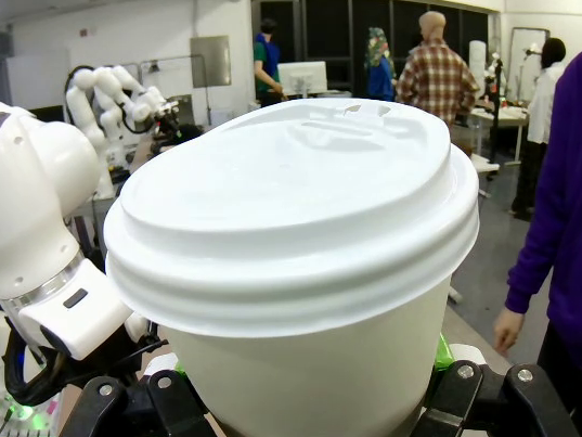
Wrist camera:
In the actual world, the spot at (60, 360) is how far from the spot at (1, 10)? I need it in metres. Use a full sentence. Taking depth into account, the spot at (60, 360) and the spot at (1, 10) are 5.85 meters apart.
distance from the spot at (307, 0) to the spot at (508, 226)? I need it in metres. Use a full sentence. Measured in 3D, the distance from the spot at (307, 0) to the spot at (508, 226) is 4.85 meters.
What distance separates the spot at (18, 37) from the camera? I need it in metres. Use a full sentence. The camera sees the spot at (18, 37) at a depth of 4.71 meters.
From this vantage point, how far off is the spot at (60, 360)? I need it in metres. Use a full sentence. The range from the camera to the spot at (60, 360) is 0.25 meters.
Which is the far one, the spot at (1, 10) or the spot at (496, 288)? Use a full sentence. Of the spot at (1, 10) and the spot at (496, 288), the more remote from the camera is the spot at (1, 10).
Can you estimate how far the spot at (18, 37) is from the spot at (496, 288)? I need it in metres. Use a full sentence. The vector from the spot at (496, 288) to the spot at (18, 37) has a length of 7.03 meters.
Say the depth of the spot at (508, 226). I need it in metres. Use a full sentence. By my estimate, the spot at (508, 226) is 3.24 meters from the camera.
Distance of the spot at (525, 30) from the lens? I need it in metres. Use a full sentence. The picture puts the spot at (525, 30) at a depth of 5.48 meters.
